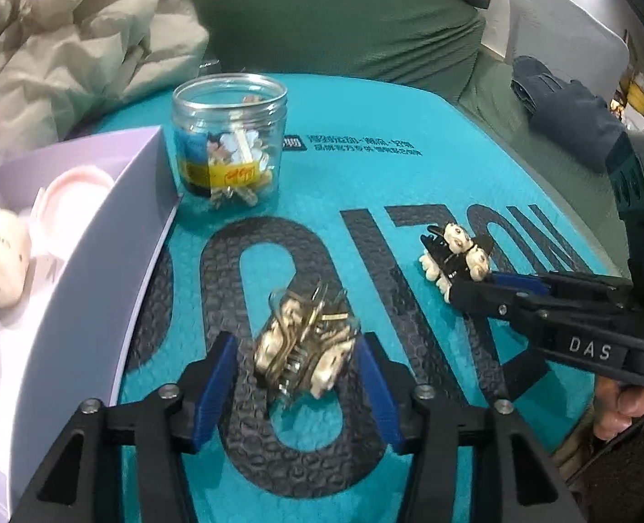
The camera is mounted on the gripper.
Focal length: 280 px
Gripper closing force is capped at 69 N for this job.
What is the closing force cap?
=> The closing force is capped at 69 N.
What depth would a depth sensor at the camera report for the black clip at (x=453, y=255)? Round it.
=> Around 16 centimeters.
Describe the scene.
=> A black gripper with blue pads is over a teal surface with large black lettering, near a clear hair clip with gold parts. A second gripper on the right is by a black and gold clip. A clear jar and an open lilac box are also on the surface, with green upholstery behind.
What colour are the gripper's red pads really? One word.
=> Blue
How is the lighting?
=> Bright and fairly even
